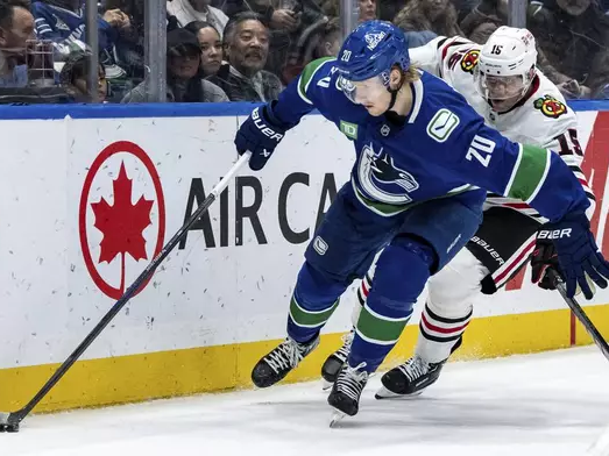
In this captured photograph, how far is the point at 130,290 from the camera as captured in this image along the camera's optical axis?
949 cm

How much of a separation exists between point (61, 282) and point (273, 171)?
128 centimetres

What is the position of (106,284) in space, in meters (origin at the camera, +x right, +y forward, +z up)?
(-0.60, 9.80, -0.17)

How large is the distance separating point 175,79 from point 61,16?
0.76m

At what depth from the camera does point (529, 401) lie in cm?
1034

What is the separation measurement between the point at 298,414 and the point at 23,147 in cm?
120

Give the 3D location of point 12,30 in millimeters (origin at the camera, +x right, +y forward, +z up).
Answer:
(-848, 9428, 572)

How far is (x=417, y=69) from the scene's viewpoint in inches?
355

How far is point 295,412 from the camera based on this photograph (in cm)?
981

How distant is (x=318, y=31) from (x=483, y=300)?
1337 millimetres

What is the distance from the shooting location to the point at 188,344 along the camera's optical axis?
10261 millimetres

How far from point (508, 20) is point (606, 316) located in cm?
126

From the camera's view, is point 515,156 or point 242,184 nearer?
point 515,156

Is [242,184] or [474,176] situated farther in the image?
[242,184]

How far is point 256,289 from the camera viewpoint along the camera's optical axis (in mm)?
10579

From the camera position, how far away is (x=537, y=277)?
33.5 feet

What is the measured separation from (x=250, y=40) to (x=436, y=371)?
1369 millimetres

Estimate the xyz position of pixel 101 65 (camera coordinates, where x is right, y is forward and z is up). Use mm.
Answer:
(-622, 9981, 499)

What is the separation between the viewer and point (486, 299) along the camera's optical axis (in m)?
11.9

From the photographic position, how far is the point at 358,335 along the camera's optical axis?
9155 millimetres
